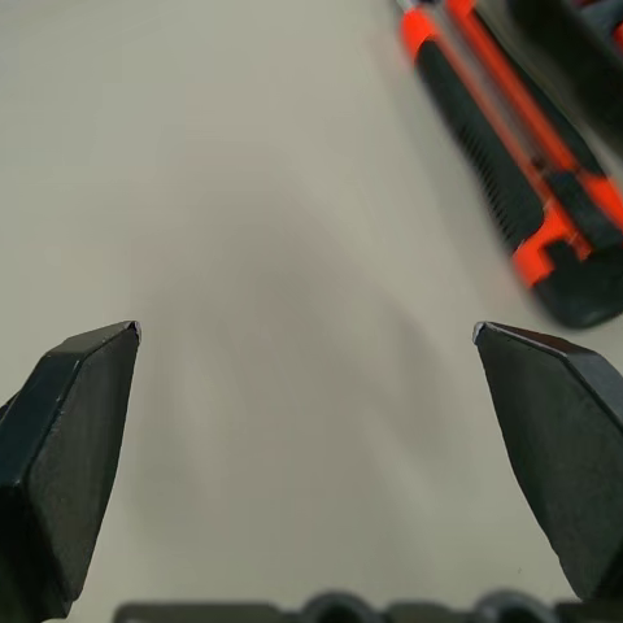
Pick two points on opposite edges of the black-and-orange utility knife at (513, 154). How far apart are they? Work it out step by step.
Actual size ≈ 3.6 cm
Edge pixels: (478, 174), (571, 123)
Size in the image = sqrt((571 - 478)^2 + (174 - 123)^2) = 106 px
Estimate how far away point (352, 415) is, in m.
0.158
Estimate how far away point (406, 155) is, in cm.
18.6
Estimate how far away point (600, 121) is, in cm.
17.5
